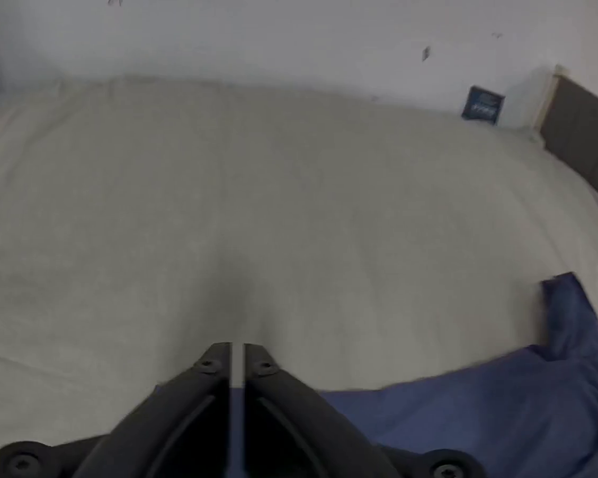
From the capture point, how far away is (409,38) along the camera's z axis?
0.77 m

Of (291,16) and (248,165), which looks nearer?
(248,165)

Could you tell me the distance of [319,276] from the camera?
12.68 inches

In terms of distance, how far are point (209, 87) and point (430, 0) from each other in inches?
29.00

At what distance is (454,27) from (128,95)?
3.301 ft

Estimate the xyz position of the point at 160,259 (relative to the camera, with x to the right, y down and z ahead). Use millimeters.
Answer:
(-145, 24, 295)

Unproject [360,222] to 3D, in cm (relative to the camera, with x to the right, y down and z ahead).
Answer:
(8.3, -2.2, 39.9)

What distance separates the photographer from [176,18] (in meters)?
0.66

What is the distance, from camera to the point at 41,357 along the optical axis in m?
0.19

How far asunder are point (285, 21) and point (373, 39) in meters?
0.28

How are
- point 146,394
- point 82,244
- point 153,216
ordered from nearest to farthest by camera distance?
point 146,394, point 82,244, point 153,216

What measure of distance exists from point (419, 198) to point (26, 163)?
665mm

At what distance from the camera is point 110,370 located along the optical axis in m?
0.21

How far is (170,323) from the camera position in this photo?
0.822ft

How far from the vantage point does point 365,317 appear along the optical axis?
0.977 ft

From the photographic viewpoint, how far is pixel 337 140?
0.56m

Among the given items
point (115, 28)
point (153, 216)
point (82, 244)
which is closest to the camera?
point (82, 244)

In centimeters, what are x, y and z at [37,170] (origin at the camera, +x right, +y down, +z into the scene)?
(-41.4, -10.4, 34.7)

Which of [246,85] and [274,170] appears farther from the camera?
[246,85]

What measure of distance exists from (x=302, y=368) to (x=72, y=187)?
38.3cm

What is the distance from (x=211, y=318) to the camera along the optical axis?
264 millimetres

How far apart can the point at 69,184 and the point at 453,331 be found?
21.07 inches
